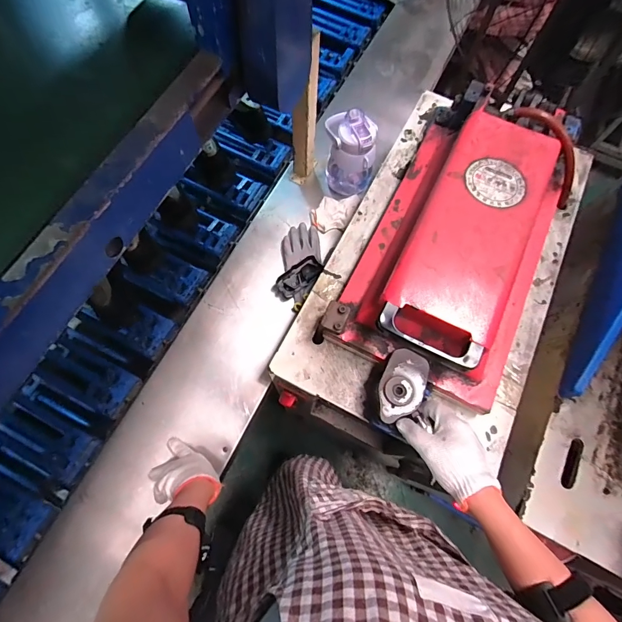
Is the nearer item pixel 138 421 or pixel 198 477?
pixel 198 477

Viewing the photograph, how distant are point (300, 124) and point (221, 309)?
1.430 feet

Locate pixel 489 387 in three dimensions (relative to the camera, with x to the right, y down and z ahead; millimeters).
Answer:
(282, 121, 577)

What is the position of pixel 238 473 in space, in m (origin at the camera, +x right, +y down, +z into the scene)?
(-0.272, 0.607, 1.369)

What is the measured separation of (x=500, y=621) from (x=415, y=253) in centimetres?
41.9

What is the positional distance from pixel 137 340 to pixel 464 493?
69.0cm

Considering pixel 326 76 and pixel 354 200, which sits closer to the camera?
pixel 354 200

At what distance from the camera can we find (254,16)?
0.459m

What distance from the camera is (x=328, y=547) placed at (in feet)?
1.074

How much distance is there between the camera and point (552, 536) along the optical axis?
550mm

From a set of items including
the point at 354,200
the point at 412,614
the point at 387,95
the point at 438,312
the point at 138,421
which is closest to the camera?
the point at 412,614

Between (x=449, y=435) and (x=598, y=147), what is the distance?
2359 mm

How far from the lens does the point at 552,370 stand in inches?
26.37

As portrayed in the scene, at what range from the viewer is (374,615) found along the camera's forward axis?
23.9 centimetres

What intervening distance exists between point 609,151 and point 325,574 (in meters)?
2.681

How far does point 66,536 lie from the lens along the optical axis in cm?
66.4

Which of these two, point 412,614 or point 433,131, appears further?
point 433,131

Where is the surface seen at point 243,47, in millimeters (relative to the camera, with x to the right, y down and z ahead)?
(-92, -358, 497)

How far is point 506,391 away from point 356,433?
0.431 metres

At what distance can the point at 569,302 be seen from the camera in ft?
2.460

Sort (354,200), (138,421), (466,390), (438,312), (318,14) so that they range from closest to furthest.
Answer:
(438,312)
(466,390)
(138,421)
(354,200)
(318,14)

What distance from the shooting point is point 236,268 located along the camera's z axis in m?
0.853

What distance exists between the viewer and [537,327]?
0.676 meters
